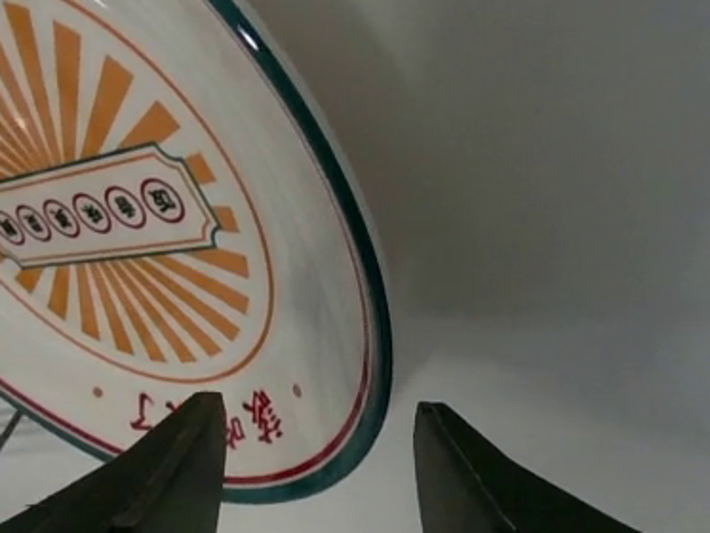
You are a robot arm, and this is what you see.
shallower of point x=511, y=216 and point x=533, y=450: Point x=511, y=216
spatial distance the orange-centred plate at x=67, y=168 to point x=18, y=71: 0.025m
